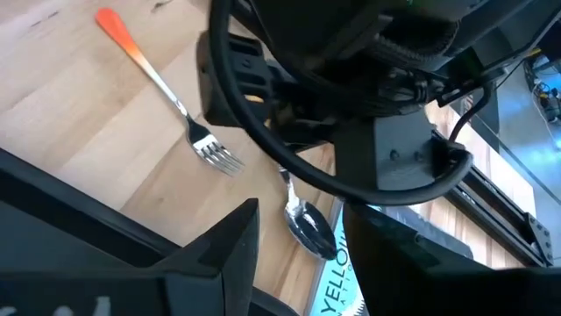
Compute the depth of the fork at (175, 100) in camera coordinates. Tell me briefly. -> Approximately 9.4 in.
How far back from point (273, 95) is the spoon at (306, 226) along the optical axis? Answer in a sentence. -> My estimate is 4.2 in.
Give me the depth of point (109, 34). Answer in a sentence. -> The camera is 9.0 in from point (109, 34).
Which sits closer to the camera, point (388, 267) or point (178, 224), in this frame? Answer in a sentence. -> I'd say point (388, 267).
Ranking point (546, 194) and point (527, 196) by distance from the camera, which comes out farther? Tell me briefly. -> Point (546, 194), by depth.
